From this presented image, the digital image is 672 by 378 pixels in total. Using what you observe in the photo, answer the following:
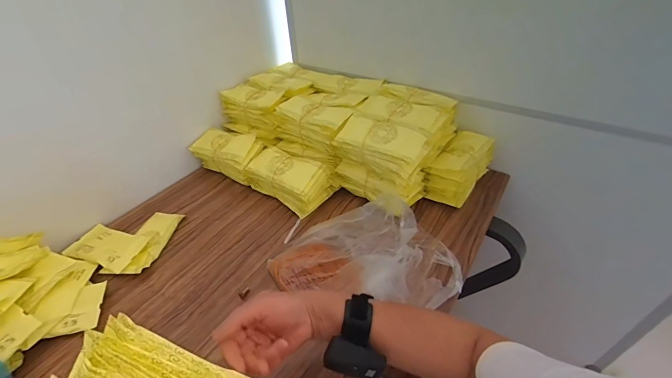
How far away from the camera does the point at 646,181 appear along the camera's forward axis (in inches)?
31.13

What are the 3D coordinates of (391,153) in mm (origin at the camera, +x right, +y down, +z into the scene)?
(105, -67, 604)

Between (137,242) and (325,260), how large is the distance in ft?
1.26

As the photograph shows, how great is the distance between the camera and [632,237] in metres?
1.00

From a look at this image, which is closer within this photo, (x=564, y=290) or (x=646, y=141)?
(x=646, y=141)

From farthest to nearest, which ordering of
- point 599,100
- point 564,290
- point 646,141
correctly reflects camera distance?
point 564,290 → point 646,141 → point 599,100

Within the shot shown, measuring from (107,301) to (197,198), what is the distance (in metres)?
0.29

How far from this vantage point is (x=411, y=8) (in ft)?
2.36

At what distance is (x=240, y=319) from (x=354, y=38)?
0.79m

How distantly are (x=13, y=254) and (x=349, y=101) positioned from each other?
0.72m

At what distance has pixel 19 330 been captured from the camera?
473mm

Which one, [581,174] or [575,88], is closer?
[575,88]

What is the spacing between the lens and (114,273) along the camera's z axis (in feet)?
1.91

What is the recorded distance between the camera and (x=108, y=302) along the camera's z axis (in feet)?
1.81

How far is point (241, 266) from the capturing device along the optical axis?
1.971 ft

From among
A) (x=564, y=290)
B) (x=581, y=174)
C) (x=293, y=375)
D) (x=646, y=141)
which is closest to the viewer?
(x=293, y=375)

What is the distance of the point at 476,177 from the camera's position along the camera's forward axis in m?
0.71

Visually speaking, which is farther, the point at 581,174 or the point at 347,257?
the point at 581,174

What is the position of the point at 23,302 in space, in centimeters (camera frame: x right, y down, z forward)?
(-49.5, 18.0, 50.7)

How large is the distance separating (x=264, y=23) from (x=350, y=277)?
76.3cm

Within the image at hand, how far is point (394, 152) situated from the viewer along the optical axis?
0.60 m

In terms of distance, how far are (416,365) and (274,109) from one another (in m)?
0.59

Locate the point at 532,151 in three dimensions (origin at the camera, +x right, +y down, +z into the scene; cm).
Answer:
(56.8, -10.9, 92.4)
